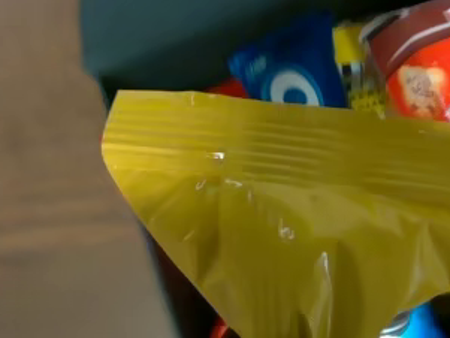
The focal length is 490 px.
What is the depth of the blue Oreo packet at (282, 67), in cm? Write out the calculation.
True size ≈ 5.0 cm
Opposite edges: (235, 76), (334, 59)
Size in the image = √((334 − 235)² + (76 − 59)²) = 100 px
Distance = focal length × true size / size in the image = 490 × 5.0 / 100 = 24.5 cm
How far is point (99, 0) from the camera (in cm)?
23.0
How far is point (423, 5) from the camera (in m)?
0.193
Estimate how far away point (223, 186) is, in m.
0.082
